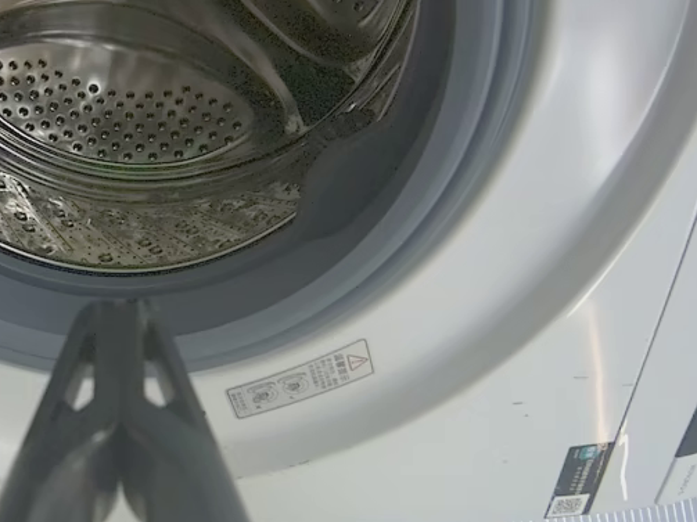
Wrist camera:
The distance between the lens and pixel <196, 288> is 0.39 m.
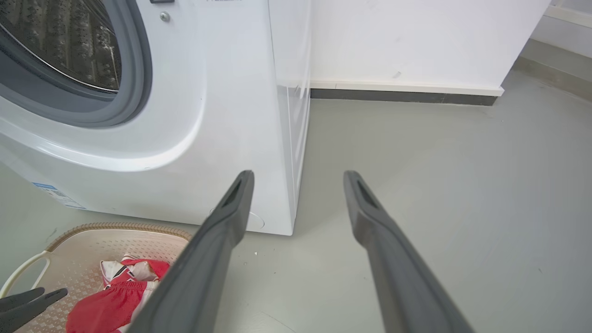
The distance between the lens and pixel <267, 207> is 0.42 m.
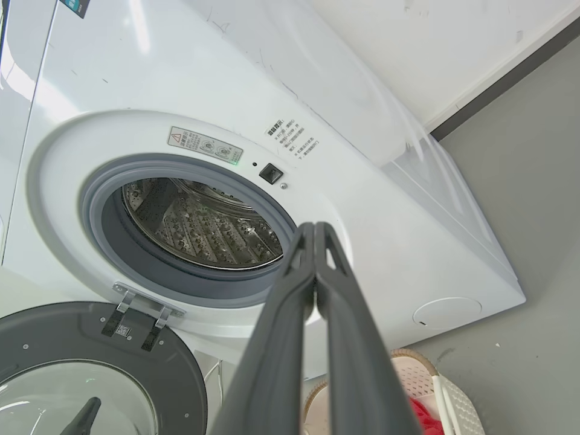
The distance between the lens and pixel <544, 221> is 0.52 m.
